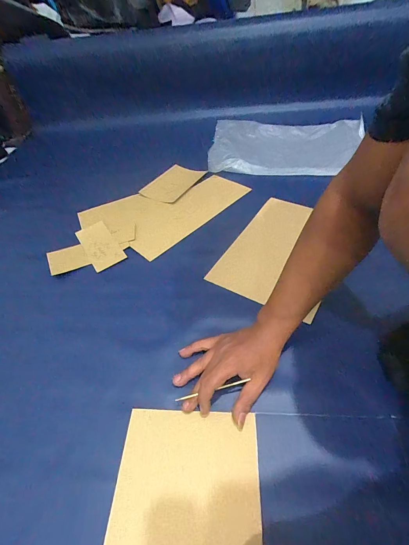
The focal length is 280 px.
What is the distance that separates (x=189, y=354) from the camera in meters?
0.435

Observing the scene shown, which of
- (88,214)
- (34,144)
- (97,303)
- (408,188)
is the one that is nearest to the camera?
(408,188)

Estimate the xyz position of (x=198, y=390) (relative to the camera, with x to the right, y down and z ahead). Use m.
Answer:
(-0.008, 0.160, 0.378)

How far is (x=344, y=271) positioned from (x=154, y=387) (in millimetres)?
319

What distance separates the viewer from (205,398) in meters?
0.368

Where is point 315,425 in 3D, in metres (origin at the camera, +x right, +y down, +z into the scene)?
(0.144, 0.198, 0.361)

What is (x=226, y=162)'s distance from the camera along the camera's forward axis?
0.800 metres

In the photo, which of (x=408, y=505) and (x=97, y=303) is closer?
(x=408, y=505)

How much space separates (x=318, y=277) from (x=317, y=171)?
52.1cm

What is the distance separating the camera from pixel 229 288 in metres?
0.530

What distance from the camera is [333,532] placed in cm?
29.4

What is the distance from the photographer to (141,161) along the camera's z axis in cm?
104.4

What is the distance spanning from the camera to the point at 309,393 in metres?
0.390

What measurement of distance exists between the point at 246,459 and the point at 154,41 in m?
0.869

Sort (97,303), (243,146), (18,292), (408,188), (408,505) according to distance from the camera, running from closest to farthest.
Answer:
(408,188) < (408,505) < (97,303) < (18,292) < (243,146)

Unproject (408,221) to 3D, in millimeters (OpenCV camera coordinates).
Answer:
(126, -32, 172)

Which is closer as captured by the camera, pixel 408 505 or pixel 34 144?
pixel 408 505

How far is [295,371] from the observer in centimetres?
41.0

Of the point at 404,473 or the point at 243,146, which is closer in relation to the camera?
the point at 404,473

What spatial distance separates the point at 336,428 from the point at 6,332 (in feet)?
1.914

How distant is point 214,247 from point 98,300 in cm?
26.7

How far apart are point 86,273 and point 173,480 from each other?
0.404m

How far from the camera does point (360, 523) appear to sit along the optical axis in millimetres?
295
